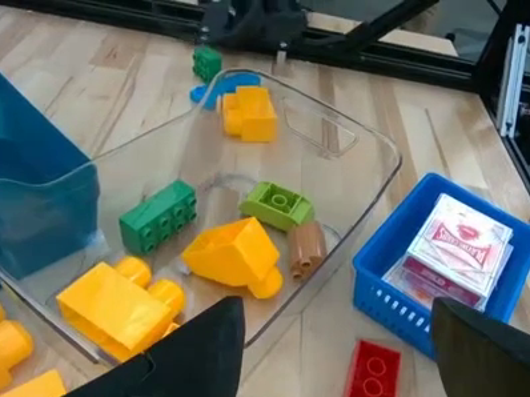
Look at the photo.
- If you covered the left half of this photo with your hand, would most of the small blue tray located at (382, 301) still be visible?
- yes
- One statement says the small blue tray located at (382, 301) is right of the image centre; another says it is left. Which should be accepted, the second or the first?
- the first
